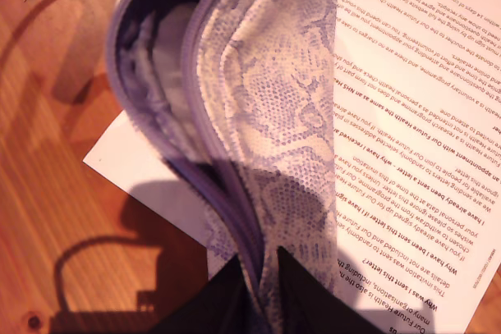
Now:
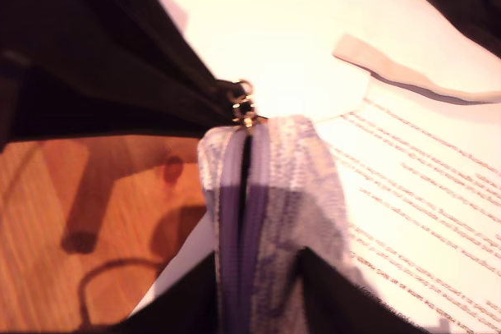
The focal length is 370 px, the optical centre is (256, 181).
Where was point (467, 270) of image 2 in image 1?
[423, 103]
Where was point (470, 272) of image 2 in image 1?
[425, 105]
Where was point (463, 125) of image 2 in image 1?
out of view
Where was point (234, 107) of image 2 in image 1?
out of view
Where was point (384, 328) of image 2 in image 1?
on the gripper
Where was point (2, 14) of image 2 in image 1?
out of view
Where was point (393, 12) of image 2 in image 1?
out of view
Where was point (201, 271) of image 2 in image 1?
on the gripper
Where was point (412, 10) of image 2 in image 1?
out of view
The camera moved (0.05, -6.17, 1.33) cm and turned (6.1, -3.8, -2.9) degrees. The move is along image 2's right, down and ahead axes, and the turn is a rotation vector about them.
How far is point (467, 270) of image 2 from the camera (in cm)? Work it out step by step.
Same point in image 1: (423, 103)
Lens distortion: small
Without the rotation = (423, 103) rotated by (-6.1, 3.8, 2.9) degrees = (453, 151)
Shift in y = 151 − 270 = -119 px
Pixels from centre = 151 − 181 = -30 px
Depth = (focal length × move down − pixels from centre × move ahead) ÷ shift = (370 × (-6.17) − (-30) × 1.33) ÷ (-119) = (-2282.9 − (-39.9)) ÷ (-119) = -2243 ÷ (-119) = 18.8 cm
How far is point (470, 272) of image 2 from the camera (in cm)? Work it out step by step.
Same point in image 1: (425, 105)
Lens distortion: small
Without the rotation = (425, 105) rotated by (-6.1, 3.8, 2.9) degrees = (456, 153)
Shift in y = 153 − 272 = -119 px
Pixels from centre = 153 − 181 = -28 px
Depth = (focal length × move down − pixels from centre × move ahead) ÷ shift = (370 × (-6.17) − (-28) × 1.33) ÷ (-119) = (-2282.9 − (-37.24)) ÷ (-119) = -2245.66 ÷ (-119) = 18.9 cm
